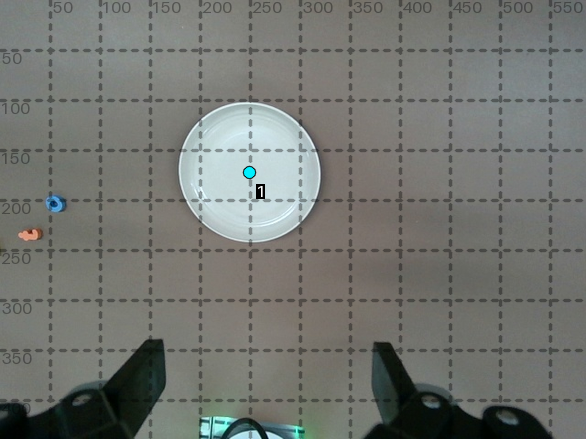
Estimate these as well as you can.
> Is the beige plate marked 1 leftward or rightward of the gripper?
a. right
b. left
b
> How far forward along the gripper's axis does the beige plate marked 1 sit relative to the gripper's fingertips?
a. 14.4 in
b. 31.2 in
a
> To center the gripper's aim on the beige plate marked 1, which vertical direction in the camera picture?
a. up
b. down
a
